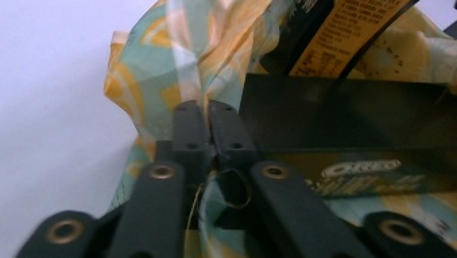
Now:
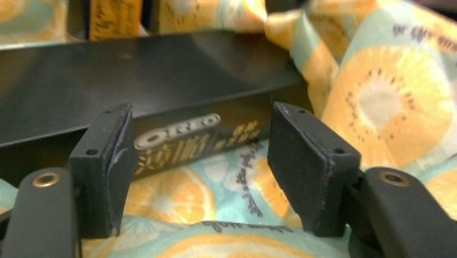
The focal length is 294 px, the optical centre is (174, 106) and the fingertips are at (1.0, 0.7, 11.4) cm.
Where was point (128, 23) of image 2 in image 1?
[328, 75]
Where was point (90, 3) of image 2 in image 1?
[304, 51]
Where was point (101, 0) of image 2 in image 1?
[315, 51]
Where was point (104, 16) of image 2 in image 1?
[310, 64]
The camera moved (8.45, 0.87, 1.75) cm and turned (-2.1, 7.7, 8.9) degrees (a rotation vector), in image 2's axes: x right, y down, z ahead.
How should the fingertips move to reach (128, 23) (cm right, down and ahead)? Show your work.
Same point in image 1: (328, 75)
Lens distortion: small
Without the rotation = (328, 75) rotated by (2.1, -7.7, -8.9) degrees = (275, 47)
Disparity in x = 275 - 128 = 147 px
Pixels from centre = 275 - 174 = 101 px
Depth = (focal length * move right - pixels from centre * move ahead) / disparity = (294 * 8.45 - 101 * 1.75) / 147 = (2484.3 - 176.75) / 147 = 2307.55 / 147 = 15.7 cm
Right of the camera = (x - centre x) * depth / focal length = (128 - 174) * 15.7 / 294 = -2.5 cm
Down from the camera = (y - centre y) * depth / focal length = (23 - 106) * 15.7 / 294 = -4.4 cm
From the fingertips = (right, down, depth) - fingertips = (-2.5, -4.4, 15.7) - (1.0, 0.7, 11.4) = (-3.5, -5.1, 4.3) cm
Is that point where the fingertips would close? no
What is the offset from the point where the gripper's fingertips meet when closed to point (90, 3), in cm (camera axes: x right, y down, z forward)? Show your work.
Same point in image 1: (304, 51)
Lens distortion: small
Without the rotation = (304, 51) rotated by (2.1, -7.7, -8.9) degrees = (250, 27)
Disparity in x = 250 - 90 = 160 px
Pixels from centre = 250 - 174 = 76 px
Depth = (focal length * move right - pixels from centre * move ahead) / disparity = (294 * 8.45 - 76 * 1.75) / 160 = (2484.3 - 133) / 160 = 2351.3 / 160 = 14.7 cm
Right of the camera = (x - centre x) * depth / focal length = (90 - 174) * 14.7 / 294 = -4.2 cm
Down from the camera = (y - centre y) * depth / focal length = (3 - 106) * 14.7 / 294 = -5.1 cm
From the fingertips = (right, down, depth) - fingertips = (-4.2, -5.1, 14.7) - (1.0, 0.7, 11.4) = (-5.2, -5.8, 3.3) cm
Is that point where the fingertips would close? no
